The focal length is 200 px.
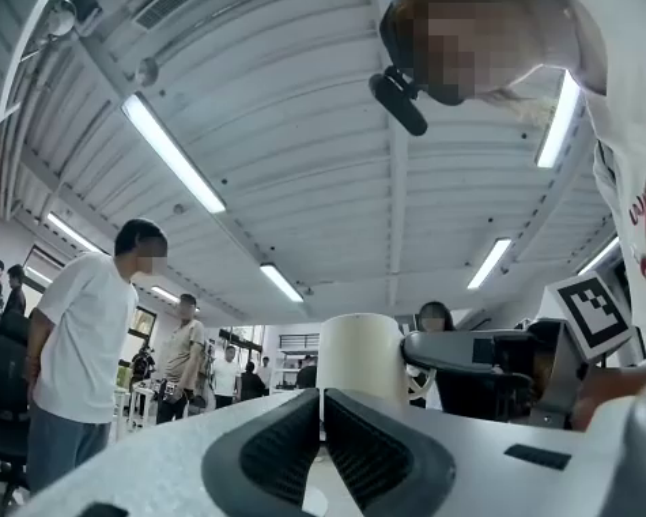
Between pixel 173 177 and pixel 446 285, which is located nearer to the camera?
pixel 173 177

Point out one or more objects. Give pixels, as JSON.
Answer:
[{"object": "cup", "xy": [358, 357]}]

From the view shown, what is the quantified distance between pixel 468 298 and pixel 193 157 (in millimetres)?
5637

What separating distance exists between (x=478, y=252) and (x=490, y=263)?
0.626 meters

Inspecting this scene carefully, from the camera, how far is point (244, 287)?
4.021 meters

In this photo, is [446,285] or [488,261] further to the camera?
[446,285]

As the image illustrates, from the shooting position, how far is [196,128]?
1537 millimetres

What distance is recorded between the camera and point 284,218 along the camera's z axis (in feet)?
8.174

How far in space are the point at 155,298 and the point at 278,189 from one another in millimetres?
4955

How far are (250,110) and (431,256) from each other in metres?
3.027

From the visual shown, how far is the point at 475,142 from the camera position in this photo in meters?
1.577

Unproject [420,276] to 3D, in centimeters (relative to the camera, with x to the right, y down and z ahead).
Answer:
(176.6, 29.9, 349.6)

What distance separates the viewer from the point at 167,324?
4.734m

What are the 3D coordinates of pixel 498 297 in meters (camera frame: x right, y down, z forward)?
(4.146, 0.781, 3.933)

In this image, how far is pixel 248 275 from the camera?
11.842ft

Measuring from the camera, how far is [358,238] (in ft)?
9.168

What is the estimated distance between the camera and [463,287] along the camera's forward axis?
382.9cm

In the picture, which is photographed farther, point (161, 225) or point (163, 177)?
point (161, 225)
